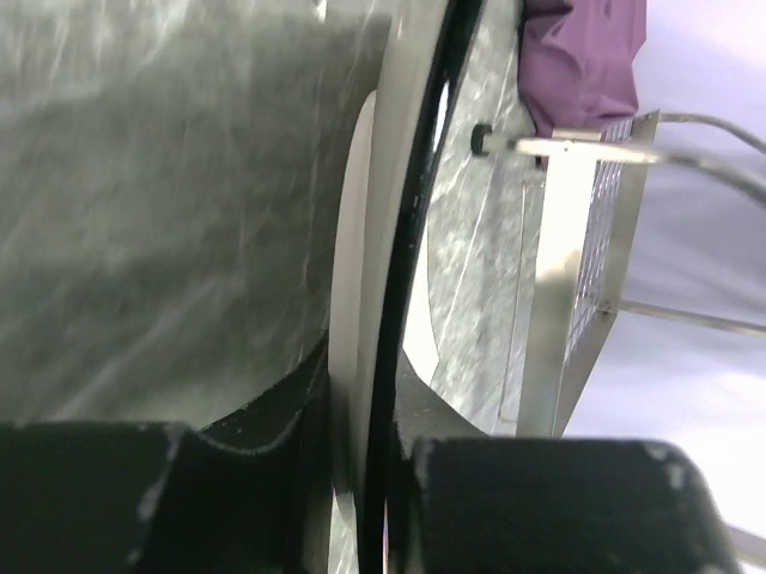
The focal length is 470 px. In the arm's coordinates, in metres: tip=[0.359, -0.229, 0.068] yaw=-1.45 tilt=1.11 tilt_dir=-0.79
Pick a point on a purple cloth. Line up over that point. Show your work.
Purple cloth: at (581, 44)
Going straight down, the gripper lands at: (243, 312)
Gap right in the image ≈ 0.305 m
Gap up in the image ≈ 0.137 m
Image right, in the arm's axes = (cos(yaw), sin(yaw)) = (cos(-1.45), sin(-1.45)) = (0.121, -0.993)
Image up, in the arm's axes = (-sin(yaw), cos(yaw)) = (0.993, 0.121)
Move = gap right · image right + gap up · image up = 0.305 · (0.121, -0.993) + 0.137 · (0.993, 0.121) = (0.173, -0.286) m
Goal = tip + move = (0.359, -0.229) + (0.173, -0.286) = (0.532, -0.515) m
Length of the move = √(0.173² + (-0.286)²) = 0.334 m
Lined up before moving (within 0.02 m)? 0.334 ≥ 0.02, so no
